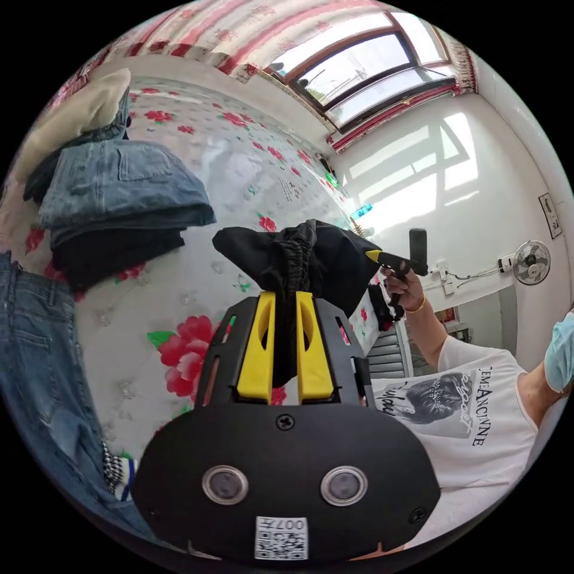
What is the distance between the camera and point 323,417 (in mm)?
48

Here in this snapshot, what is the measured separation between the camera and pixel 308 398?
0.200ft

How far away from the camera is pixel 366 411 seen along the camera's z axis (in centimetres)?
4.8

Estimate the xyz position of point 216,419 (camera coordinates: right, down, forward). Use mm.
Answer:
(-25, 44, 45)

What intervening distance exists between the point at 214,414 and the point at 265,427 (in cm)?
1.9

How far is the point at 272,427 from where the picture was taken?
0.146ft

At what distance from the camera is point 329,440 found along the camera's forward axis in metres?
0.040

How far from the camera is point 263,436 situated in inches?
1.65

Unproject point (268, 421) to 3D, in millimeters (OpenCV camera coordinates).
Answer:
(-7, 43, 46)

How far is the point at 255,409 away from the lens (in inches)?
1.95

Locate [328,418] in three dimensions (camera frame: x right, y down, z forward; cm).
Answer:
(1.4, 4.3, 4.7)

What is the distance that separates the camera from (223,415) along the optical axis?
0.047 m

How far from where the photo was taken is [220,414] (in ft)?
0.153
